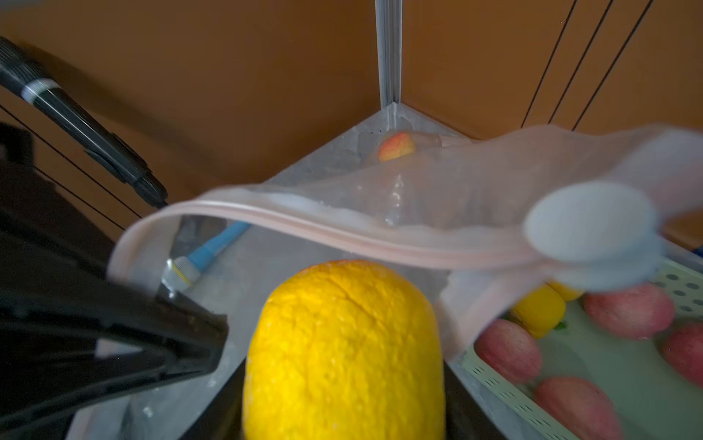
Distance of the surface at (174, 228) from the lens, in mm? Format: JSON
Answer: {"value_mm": 89}
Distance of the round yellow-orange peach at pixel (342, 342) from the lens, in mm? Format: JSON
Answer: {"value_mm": 55}
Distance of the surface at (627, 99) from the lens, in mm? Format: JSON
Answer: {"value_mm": 331}
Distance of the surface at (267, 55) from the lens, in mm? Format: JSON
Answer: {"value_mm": 474}
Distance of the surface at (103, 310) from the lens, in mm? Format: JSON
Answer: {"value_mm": 64}
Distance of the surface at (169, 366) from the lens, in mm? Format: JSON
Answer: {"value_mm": 77}
